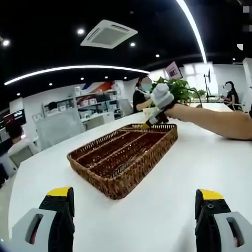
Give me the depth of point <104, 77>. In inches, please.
203.3 inches.

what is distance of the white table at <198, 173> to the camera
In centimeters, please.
17.9 centimeters.

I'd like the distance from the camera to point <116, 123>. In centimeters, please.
102.0 centimeters.

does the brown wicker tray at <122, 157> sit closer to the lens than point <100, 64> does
Yes.

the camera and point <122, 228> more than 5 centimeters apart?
Yes.

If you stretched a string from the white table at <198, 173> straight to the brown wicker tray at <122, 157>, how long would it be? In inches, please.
7.7 inches.

